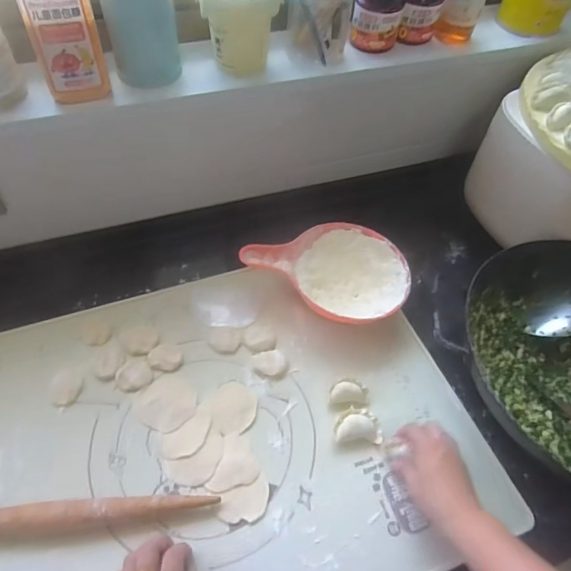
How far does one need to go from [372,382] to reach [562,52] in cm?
57.4

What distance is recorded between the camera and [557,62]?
2.173ft

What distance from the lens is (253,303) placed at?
0.646m

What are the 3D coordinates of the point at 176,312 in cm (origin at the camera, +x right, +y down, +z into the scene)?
(-15.6, 3.8, 63.6)

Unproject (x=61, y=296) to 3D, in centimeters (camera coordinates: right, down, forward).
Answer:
(-37.6, 1.8, 73.9)

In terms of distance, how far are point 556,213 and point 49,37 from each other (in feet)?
2.186

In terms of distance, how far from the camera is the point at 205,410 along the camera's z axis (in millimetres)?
559

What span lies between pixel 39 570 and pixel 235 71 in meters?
0.625

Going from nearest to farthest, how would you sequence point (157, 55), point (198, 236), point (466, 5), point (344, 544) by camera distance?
point (344, 544)
point (157, 55)
point (466, 5)
point (198, 236)

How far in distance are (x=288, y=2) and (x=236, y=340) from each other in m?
0.464

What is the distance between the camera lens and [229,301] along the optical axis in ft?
2.122

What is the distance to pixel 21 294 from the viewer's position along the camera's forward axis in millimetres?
712

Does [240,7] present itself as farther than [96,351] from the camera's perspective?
No

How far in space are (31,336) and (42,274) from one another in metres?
0.153

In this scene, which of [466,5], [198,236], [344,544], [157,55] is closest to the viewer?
[344,544]

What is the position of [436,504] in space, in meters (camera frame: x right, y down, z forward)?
(0.148, 0.214, 0.449)

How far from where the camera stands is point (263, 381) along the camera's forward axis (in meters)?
0.586

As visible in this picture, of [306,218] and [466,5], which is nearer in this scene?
[466,5]

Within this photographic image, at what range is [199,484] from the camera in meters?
0.508

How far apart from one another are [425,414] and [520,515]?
0.141 meters

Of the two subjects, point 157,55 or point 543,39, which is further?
point 543,39

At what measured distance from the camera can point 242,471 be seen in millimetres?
518

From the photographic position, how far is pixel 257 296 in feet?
2.143
